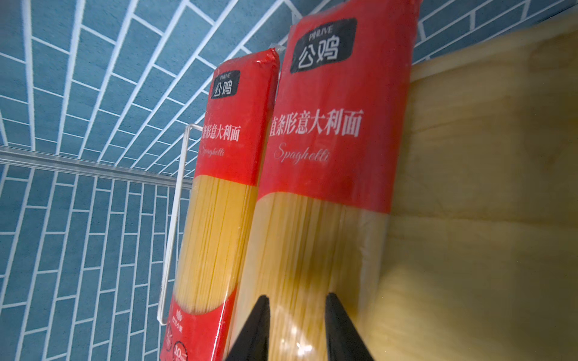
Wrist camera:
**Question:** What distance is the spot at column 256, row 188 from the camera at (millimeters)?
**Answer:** 166 mm

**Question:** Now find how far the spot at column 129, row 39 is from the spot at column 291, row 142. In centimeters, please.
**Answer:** 33.3 cm

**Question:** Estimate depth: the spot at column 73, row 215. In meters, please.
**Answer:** 0.572 m

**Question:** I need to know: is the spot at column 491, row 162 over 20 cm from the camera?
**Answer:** no

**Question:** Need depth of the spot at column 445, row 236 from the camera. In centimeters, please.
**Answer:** 9.3 cm

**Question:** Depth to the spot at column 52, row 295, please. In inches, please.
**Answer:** 20.1 in

